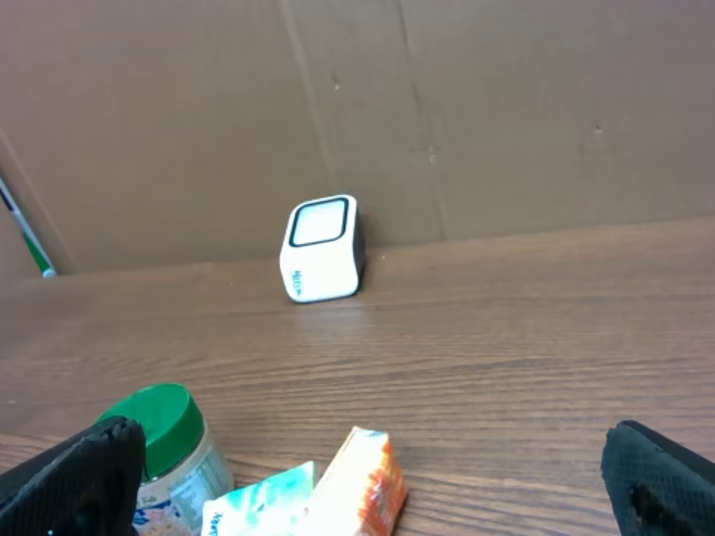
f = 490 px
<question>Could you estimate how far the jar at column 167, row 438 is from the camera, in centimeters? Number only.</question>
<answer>27.7</answer>
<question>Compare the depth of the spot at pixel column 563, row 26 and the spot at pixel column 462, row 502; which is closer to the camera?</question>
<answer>spot at pixel column 462, row 502</answer>
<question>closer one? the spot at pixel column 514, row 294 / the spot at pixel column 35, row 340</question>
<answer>spot at pixel column 514, row 294</answer>
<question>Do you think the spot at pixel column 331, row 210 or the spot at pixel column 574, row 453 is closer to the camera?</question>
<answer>spot at pixel column 574, row 453</answer>
